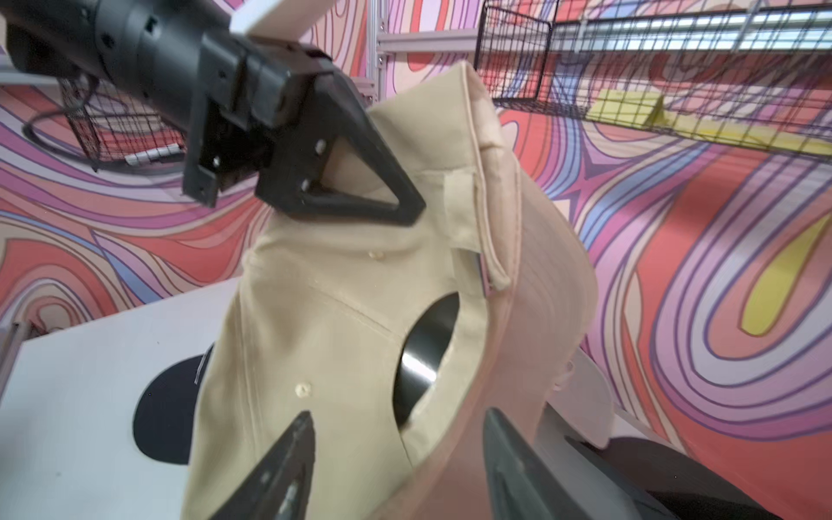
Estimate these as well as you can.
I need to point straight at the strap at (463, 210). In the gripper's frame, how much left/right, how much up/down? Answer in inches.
Right by 1.0 in; up by 2.0 in.
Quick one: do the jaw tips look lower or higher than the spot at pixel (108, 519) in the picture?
Higher.
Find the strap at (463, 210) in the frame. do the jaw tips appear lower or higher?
Lower.
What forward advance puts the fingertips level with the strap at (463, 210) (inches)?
Around 2.2 in.
